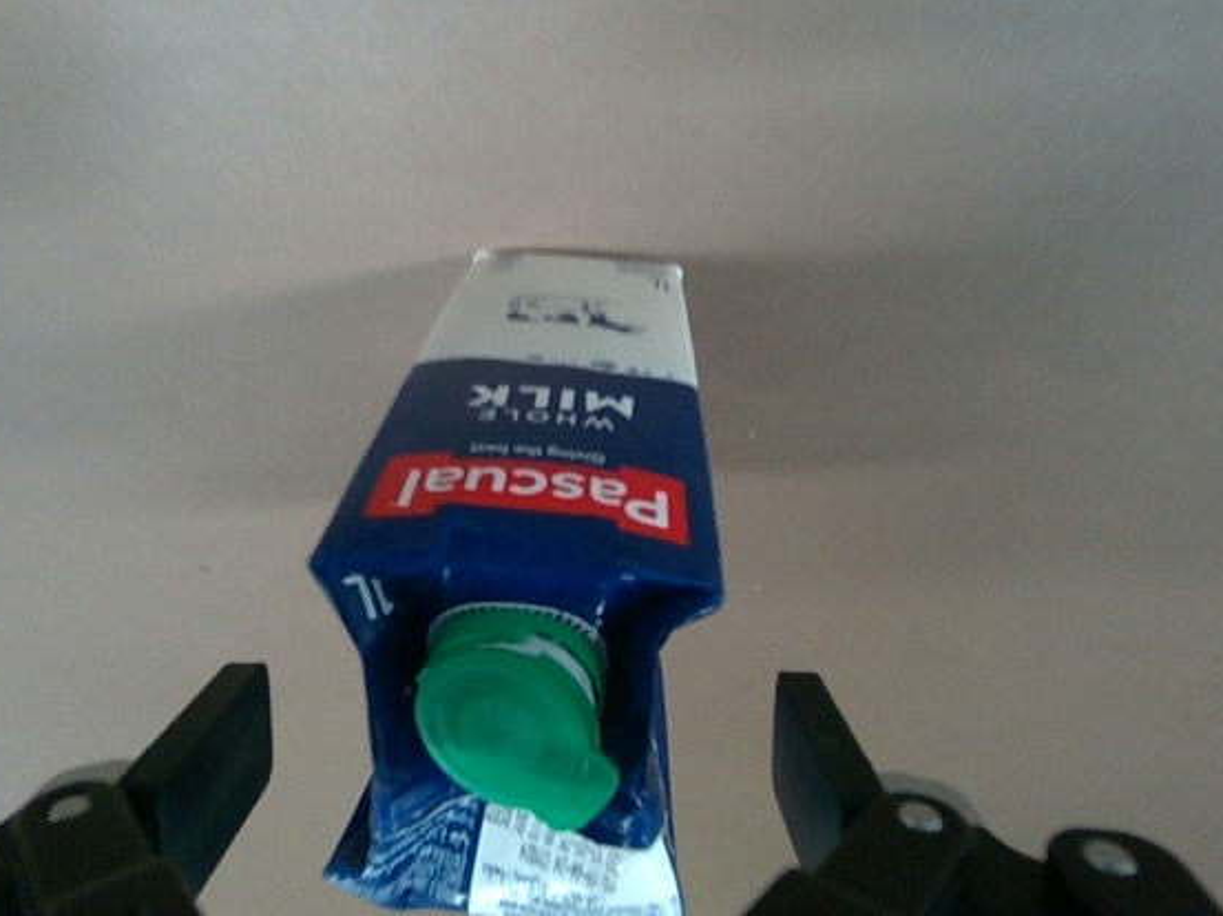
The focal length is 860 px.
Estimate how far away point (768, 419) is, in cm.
32.3
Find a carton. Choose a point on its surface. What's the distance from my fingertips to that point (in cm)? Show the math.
Where the fingertips would meet: pixel (523, 718), depth ~ 16.4 cm
Carton: pixel (547, 452), depth ~ 16.0 cm
Ahead = object depth - fingertip depth = 16.0 - 16.4 = -0.4 cm
Right of the fingertips ~ 0.5 cm
Down from the fingertips ~ -5.1 cm
Straight-line distance = sqrt(ahead**2 + right**2 + down**2) = sqrt((-0.4)**2 + 0.5**2 + (-5.1)**2) = 5.1 cm
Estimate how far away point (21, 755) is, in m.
0.411
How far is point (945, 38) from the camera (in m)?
0.266
